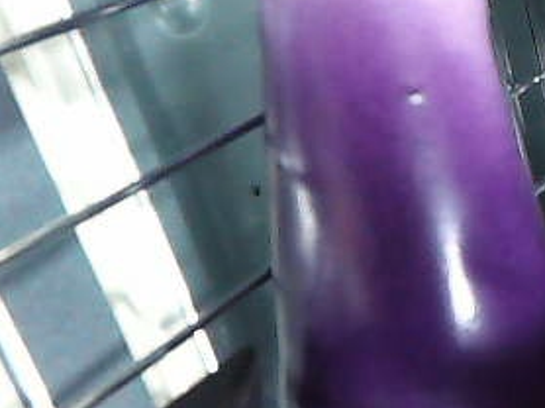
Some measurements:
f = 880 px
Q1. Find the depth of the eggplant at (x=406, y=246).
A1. roughly 10.6 centimetres

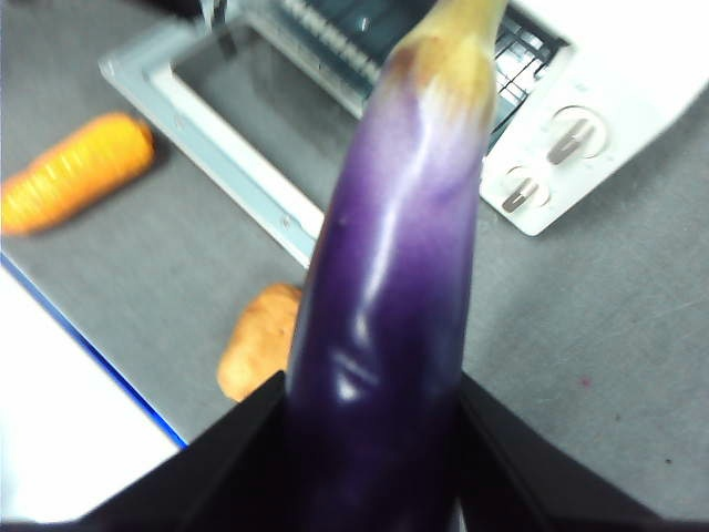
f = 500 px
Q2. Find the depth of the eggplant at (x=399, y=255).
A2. roughly 9.1 centimetres

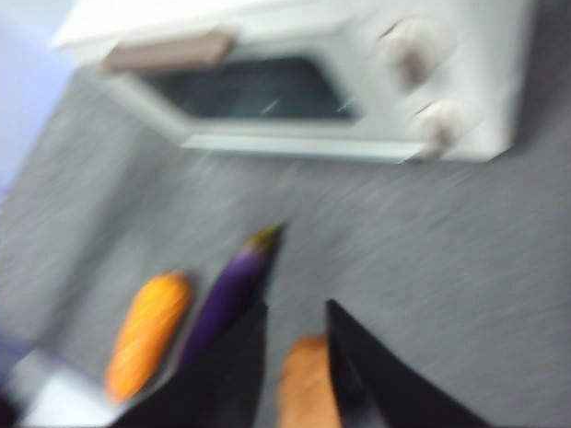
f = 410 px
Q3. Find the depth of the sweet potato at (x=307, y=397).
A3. roughly 28.4 centimetres

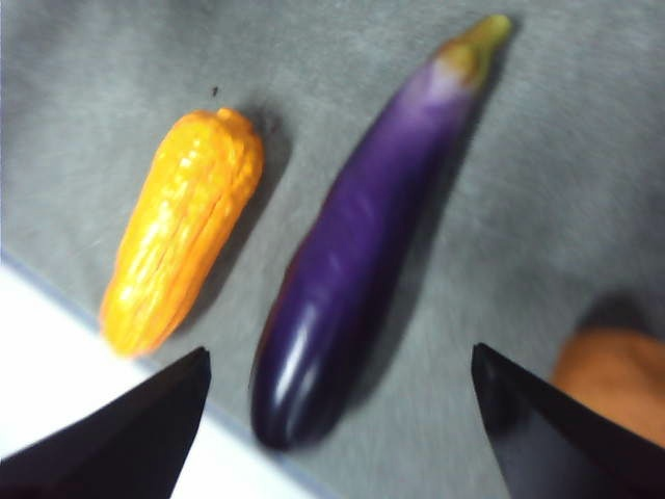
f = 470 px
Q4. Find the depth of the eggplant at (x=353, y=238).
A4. roughly 18.2 centimetres

